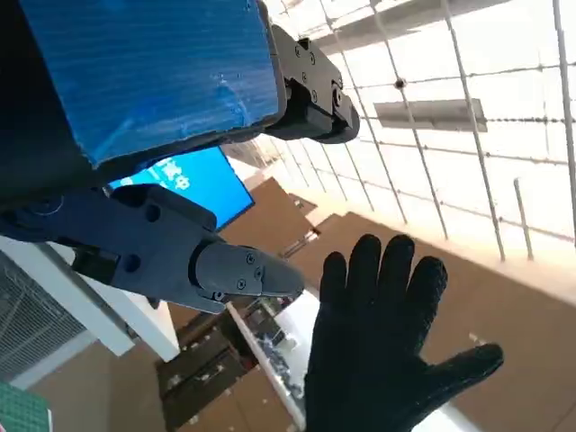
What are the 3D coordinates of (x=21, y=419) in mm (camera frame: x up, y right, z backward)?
(-250, -329, -434)

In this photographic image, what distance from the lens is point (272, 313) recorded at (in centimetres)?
336.0

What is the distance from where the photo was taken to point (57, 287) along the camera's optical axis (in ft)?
3.048

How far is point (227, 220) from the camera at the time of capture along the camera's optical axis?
1.251 meters

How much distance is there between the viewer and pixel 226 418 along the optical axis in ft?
8.286

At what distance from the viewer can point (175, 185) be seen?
1.130 m

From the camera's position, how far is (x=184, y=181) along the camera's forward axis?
114.6cm

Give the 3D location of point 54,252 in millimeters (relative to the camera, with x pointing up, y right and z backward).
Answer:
(-92, -626, -943)

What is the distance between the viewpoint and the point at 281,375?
9.207 feet

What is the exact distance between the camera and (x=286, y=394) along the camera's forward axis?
8.414 feet

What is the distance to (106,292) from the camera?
3.207ft
